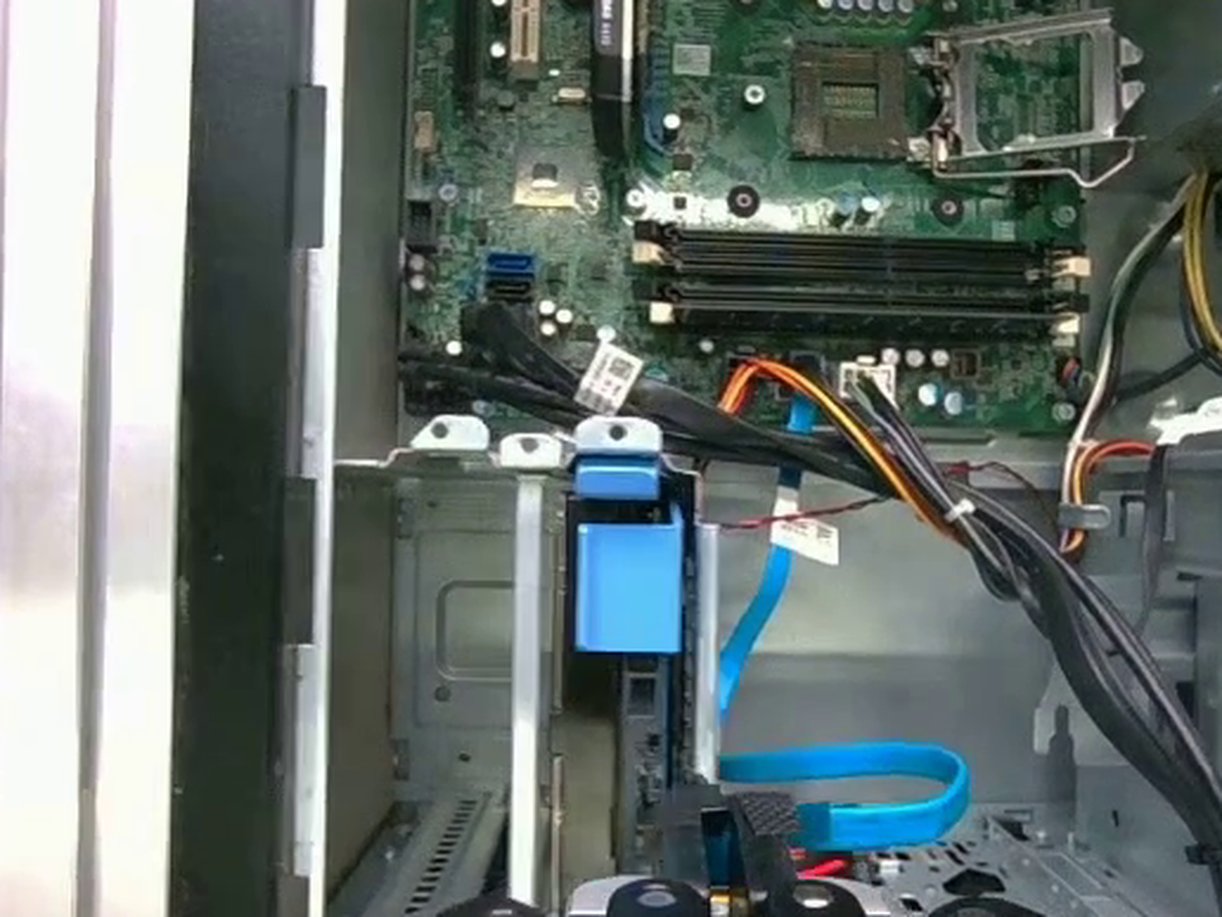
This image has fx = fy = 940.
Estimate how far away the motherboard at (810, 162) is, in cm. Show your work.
Real size ~ 22.7 cm
Opposite edges: (409, 160), (1048, 164)
Size in the image = sqrt((1048 - 409)**2 + (164 - 160)**2) = 639 px
Depth = focal length * real size / size in the image = 940 * 22.7 / 639 = 33.4 cm
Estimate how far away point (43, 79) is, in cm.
34.6
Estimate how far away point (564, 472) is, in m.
0.195
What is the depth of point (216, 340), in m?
0.173
